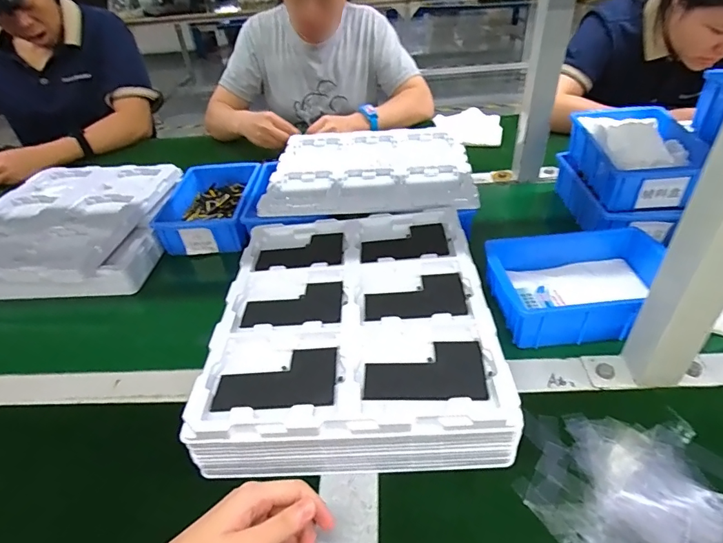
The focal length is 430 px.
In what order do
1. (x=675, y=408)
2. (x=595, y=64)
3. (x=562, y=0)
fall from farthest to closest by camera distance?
1. (x=595, y=64)
2. (x=562, y=0)
3. (x=675, y=408)

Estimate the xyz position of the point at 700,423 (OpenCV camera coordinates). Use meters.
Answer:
(0.304, 0.136, 0.389)

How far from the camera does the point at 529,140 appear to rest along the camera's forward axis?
2.412 feet

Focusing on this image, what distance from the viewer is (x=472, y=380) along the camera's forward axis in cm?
38.0

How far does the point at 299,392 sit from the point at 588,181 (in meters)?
0.52

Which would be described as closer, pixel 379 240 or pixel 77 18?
pixel 379 240

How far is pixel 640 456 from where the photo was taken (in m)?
0.37

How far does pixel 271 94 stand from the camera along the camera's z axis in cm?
110.1

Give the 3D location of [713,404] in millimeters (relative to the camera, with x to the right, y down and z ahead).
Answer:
(327, 124, 402)

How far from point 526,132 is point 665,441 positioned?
1.711 ft

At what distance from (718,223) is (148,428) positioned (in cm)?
61.8

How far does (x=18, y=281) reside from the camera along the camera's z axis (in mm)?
637

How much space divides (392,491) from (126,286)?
0.47 metres

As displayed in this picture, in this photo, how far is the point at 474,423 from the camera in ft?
1.12

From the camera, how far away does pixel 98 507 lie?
20.78 inches

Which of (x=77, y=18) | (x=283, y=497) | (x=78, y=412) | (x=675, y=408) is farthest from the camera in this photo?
(x=77, y=18)

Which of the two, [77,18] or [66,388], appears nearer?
[66,388]

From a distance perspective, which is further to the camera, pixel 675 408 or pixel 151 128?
pixel 151 128

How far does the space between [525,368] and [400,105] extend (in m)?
0.69

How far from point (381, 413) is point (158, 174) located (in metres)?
0.65

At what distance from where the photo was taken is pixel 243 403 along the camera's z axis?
0.38 m

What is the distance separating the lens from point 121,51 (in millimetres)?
1195

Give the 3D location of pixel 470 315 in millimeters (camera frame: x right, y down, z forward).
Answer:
(109, 44, 433)
